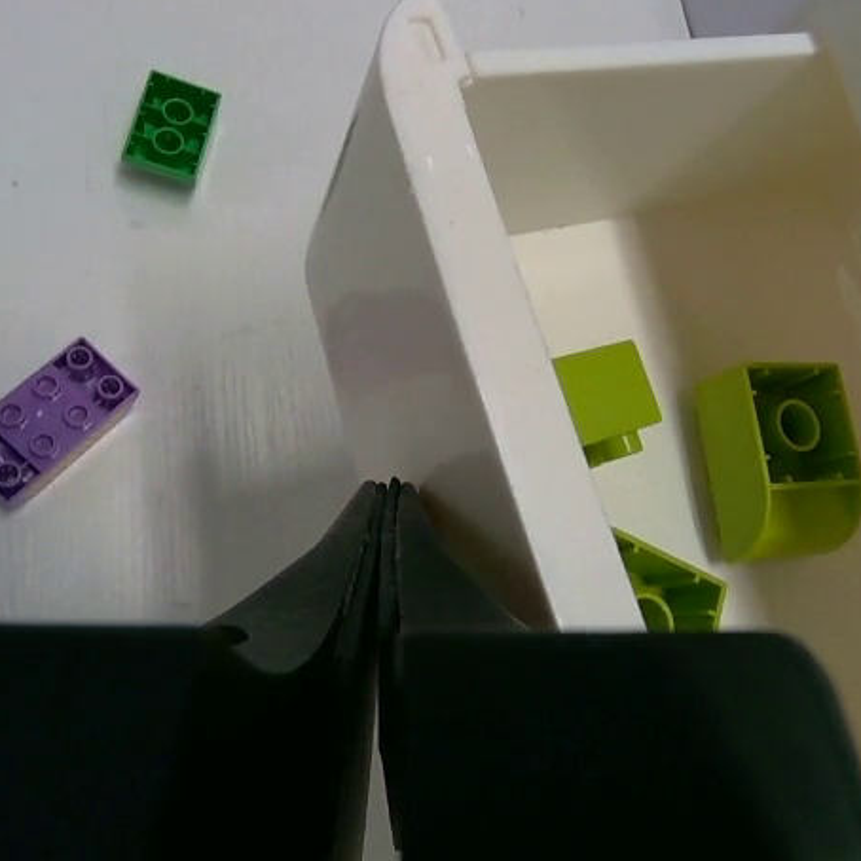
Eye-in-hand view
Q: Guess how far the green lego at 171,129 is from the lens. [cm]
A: 32.3 cm
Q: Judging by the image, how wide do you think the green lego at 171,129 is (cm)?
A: 3.2 cm
